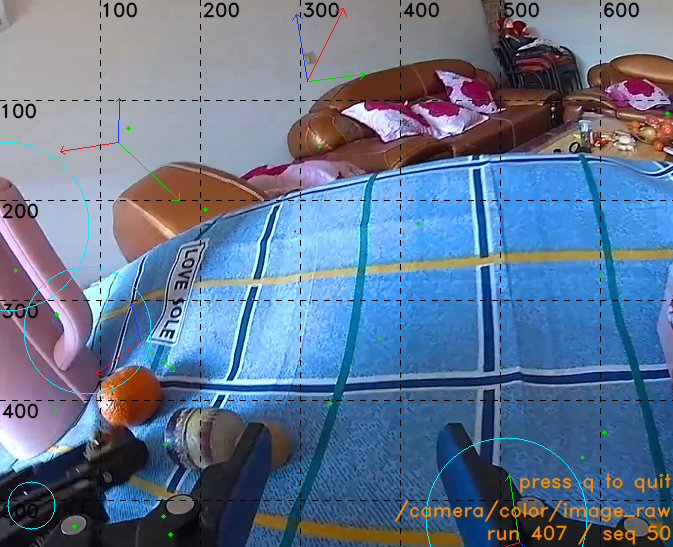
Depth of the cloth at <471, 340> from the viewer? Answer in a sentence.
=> The cloth at <471, 340> lies at roughly 0.190 m from the camera.
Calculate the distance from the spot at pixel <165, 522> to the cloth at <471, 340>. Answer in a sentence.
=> The segment joining the spot at pixel <165, 522> and the cloth at <471, 340> has a length of 0.170 m.
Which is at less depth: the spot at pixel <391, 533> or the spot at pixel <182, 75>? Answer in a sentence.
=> Of the two, the spot at pixel <391, 533> and the spot at pixel <182, 75>, the one nearest the camera is the spot at pixel <391, 533>.
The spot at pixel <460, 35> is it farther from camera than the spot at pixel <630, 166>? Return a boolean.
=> true
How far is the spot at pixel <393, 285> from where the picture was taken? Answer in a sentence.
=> The spot at pixel <393, 285> has a depth from the camera of 0.232 m.
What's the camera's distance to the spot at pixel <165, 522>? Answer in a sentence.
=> The depth of the spot at pixel <165, 522> is 0.062 m.
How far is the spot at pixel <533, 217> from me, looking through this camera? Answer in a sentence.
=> The spot at pixel <533, 217> lies at roughly 0.214 m from the camera.
